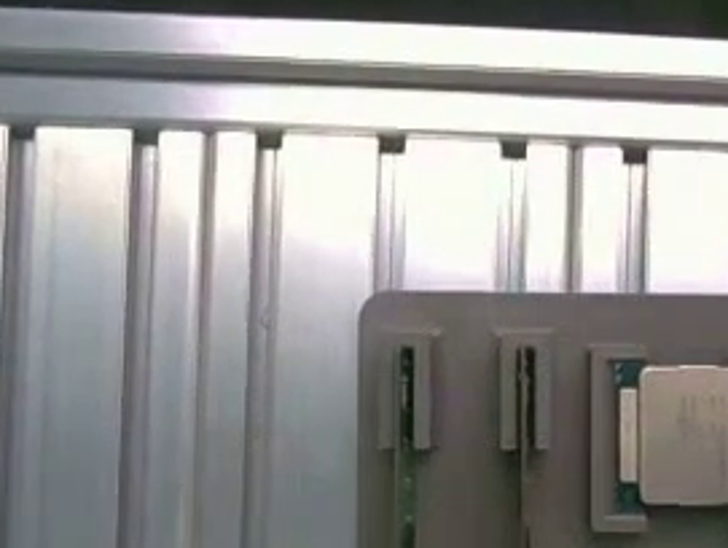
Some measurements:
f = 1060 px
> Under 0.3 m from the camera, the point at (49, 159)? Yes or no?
No
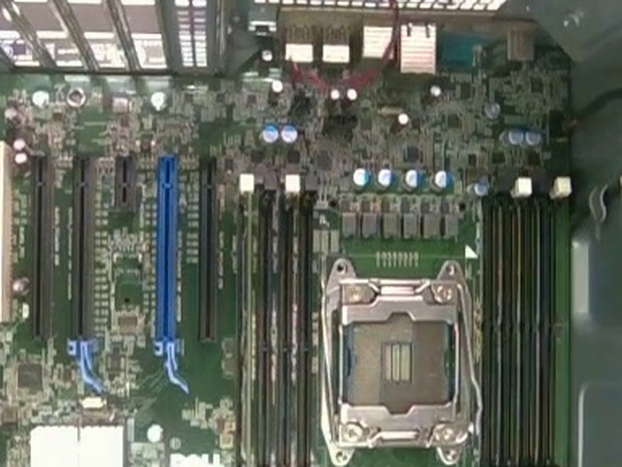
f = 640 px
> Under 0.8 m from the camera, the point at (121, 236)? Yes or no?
Yes
